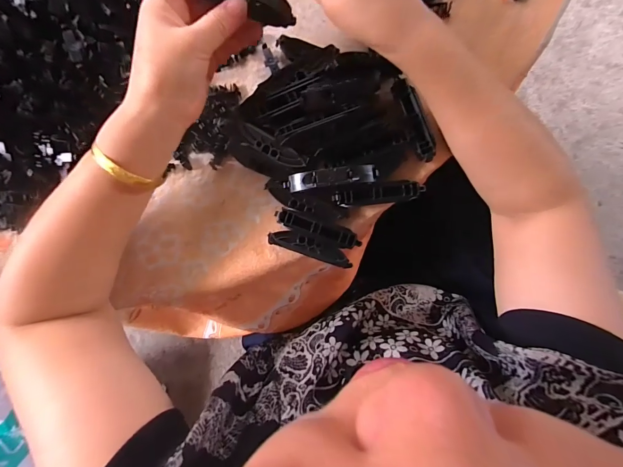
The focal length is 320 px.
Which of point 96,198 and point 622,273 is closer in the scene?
point 96,198

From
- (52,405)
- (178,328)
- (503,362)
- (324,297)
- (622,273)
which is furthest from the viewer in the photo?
(622,273)

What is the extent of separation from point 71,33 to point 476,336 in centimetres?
43.7

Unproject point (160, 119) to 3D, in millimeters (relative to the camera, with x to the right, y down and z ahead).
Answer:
(-109, -82, 232)

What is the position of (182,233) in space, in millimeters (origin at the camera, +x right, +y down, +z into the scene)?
(-126, 0, 313)

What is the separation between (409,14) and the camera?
0.226 m

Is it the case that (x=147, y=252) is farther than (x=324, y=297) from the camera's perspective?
No

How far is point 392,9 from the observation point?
0.733 ft

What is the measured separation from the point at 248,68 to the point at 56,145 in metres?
0.188

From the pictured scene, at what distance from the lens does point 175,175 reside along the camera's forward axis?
12.46 inches

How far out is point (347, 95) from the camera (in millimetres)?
269

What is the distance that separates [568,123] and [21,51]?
1.179m

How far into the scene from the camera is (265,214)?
315mm

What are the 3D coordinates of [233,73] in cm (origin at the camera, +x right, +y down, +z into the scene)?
(-7.6, -15.7, 31.5)

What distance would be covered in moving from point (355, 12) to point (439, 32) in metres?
0.065

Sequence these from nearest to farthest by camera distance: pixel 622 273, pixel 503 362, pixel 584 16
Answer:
pixel 503 362 → pixel 584 16 → pixel 622 273

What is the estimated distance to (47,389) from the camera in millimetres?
231

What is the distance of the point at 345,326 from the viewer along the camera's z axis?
0.319 metres

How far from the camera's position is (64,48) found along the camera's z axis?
10.74 inches

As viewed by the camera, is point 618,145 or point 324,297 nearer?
point 324,297

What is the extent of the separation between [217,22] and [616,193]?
121.2cm

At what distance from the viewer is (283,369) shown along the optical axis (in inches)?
11.61
